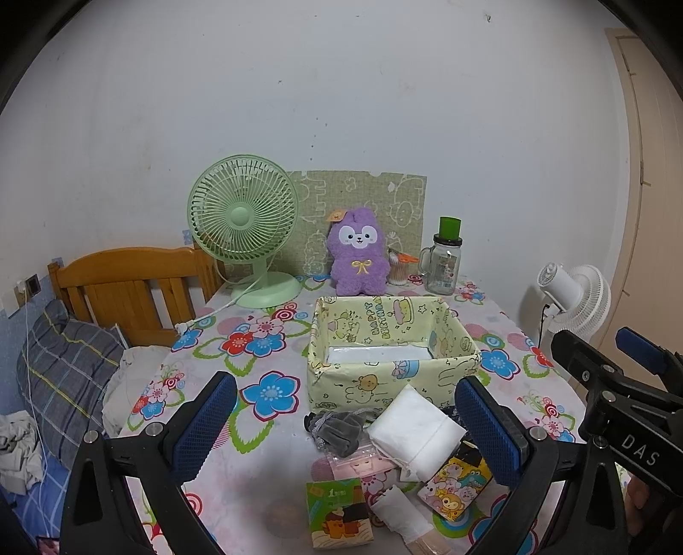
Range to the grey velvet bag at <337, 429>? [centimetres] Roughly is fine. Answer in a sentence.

I'd say 23 centimetres.

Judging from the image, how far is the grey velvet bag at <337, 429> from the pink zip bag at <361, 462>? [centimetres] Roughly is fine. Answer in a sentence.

It comes to 5 centimetres.

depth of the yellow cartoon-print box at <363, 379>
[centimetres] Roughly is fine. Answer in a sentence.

The yellow cartoon-print box at <363, 379> sits about 26 centimetres away.

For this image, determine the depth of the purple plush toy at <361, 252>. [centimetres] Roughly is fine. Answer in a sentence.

It's 59 centimetres away.

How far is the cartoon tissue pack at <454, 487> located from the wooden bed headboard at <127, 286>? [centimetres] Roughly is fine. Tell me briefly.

Roughly 99 centimetres.

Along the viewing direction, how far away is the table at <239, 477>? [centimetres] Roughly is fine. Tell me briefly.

22 centimetres from the camera.

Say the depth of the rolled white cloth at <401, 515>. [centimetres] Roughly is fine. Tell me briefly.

Roughly 18 centimetres from the viewpoint.

